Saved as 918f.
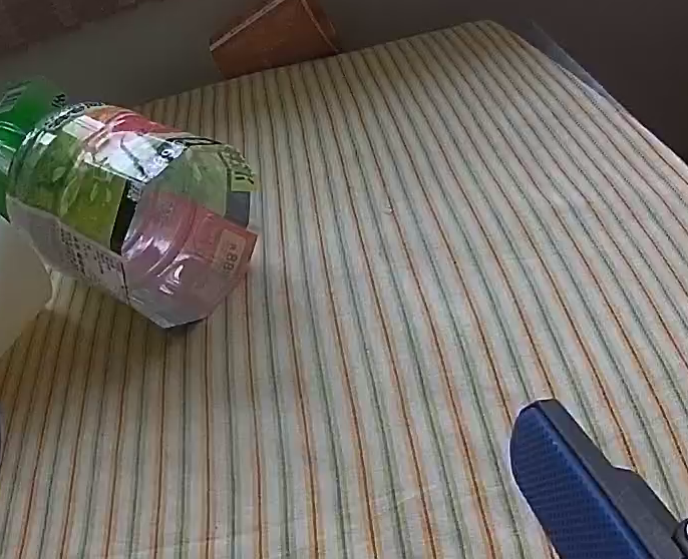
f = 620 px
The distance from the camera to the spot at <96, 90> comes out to 457 millimetres.
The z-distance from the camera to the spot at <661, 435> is 191 millimetres.
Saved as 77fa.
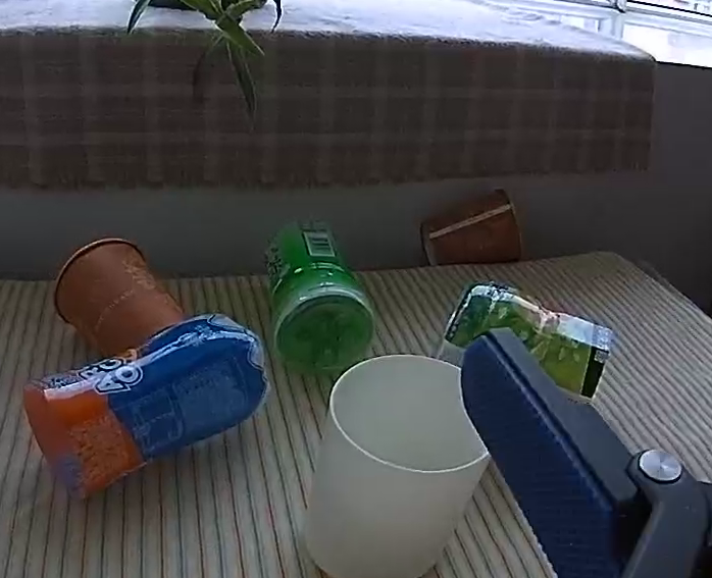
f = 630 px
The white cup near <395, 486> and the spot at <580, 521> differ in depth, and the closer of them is the spot at <580, 521>.
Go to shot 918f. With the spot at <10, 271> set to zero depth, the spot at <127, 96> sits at 221 millimetres.
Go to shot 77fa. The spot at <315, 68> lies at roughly 484 millimetres from the camera.
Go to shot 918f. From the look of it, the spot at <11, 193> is 249 millimetres from the camera.
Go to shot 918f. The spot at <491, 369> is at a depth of 226 millimetres.
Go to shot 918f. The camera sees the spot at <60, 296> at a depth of 293 millimetres.
